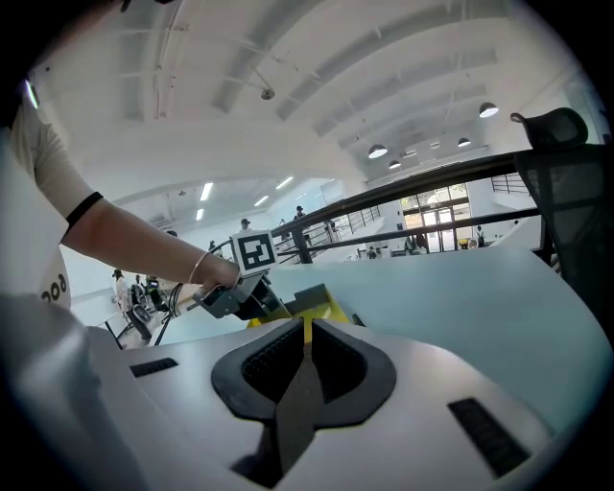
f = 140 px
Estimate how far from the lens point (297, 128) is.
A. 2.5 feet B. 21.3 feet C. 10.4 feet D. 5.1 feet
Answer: C. 10.4 feet
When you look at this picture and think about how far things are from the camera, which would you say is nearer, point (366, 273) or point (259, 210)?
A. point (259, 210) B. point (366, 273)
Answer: B. point (366, 273)
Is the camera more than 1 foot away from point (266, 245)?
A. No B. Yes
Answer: A. No
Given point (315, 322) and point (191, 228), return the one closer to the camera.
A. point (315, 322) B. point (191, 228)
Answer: A. point (315, 322)
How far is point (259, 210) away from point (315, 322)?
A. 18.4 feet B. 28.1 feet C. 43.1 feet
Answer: A. 18.4 feet
